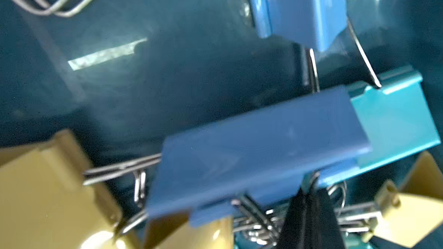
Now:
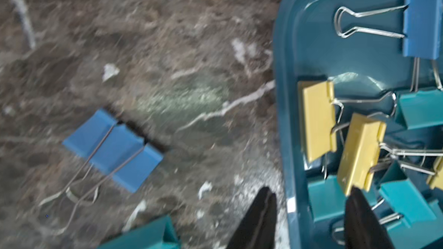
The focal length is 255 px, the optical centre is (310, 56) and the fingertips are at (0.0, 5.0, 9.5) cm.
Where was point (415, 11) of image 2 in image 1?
out of view
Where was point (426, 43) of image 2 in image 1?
[309, 15]
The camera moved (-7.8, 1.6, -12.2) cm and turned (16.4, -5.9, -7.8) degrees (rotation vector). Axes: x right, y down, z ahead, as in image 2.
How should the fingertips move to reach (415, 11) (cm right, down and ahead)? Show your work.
Match in image 1: out of view, so can't triangulate
Depth ≈ 18.7 cm
Right of the camera ≈ 7.8 cm
Down from the camera ≈ -3.1 cm
Offset = (right, down, depth) - fingertips = (7.8, -3.1, 18.7) - (0.0, 5.0, 9.5) = (7.8, -8.1, 9.2) cm
Between the fingers? no
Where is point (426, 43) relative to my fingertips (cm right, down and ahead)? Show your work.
Match in image 1: (309, 15)
Lens distortion: small
Corrected for the turn = (309, 15) rotated by (-16.4, 5.9, 7.8) degrees = (336, 90)
Shift in x = 336 - 426 = -90 px
Pixels from centre = 336 - 310 = 26 px
Depth = (focal length × move right - pixels from centre × move ahead) / shift = (255 × (-7.8) - 26 × (-12.2)) / (-90) = (-1989 - (-317.2)) / (-90) = -1671.8 / (-90) = 18.6 cm
Right of the camera = (x - centre x) × depth / focal length = (426 - 310) × 18.6 / 255 = 8.5 cm
Down from the camera = (y - centre y) × depth / focal length = (43 - 56) × 18.6 / 255 = -0.9 cm
Offset = (right, down, depth) - fingertips = (8.5, -0.9, 18.6) - (0.0, 5.0, 9.5) = (8.5, -5.9, 9.1) cm
Between the fingers? no
